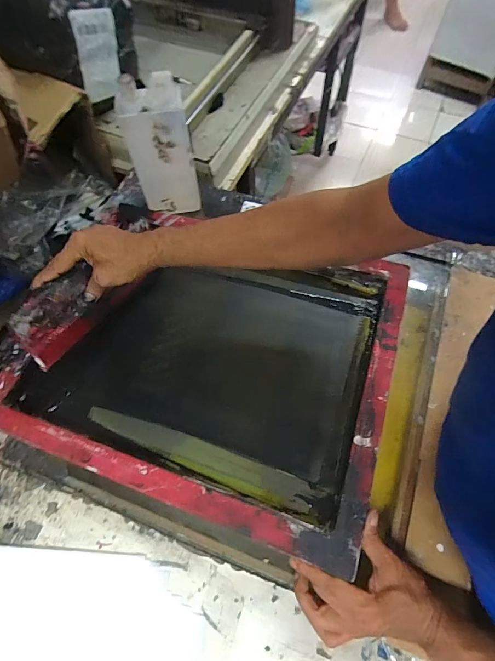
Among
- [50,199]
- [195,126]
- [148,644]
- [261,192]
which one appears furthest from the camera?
[261,192]

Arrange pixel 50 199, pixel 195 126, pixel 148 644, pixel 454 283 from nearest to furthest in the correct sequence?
pixel 148 644, pixel 454 283, pixel 50 199, pixel 195 126

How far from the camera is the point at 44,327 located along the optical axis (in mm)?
401

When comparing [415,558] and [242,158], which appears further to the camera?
[242,158]

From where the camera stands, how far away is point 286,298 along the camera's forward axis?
54.0 centimetres

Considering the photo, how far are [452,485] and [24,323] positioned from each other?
19.25 inches

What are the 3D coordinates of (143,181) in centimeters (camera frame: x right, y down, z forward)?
(-17.7, -25.2, 57.8)

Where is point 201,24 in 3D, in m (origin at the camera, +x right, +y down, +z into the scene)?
(-0.116, -0.767, 0.856)

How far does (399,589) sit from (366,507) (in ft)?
0.260

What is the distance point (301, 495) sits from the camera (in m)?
0.411

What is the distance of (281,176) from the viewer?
5.038 feet

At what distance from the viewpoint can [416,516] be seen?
0.432m

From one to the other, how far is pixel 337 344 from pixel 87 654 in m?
0.478

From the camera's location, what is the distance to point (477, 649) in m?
0.316

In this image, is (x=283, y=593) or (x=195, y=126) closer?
(x=283, y=593)

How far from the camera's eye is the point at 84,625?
39.1cm

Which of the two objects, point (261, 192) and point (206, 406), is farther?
point (261, 192)

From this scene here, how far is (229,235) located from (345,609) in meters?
0.408

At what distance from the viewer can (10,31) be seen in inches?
25.98

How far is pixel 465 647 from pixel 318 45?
4.341 feet

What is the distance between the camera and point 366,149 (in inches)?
78.64

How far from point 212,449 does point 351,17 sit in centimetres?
150.5

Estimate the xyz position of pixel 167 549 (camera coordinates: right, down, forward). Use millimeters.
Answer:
(-99, 270, 420)
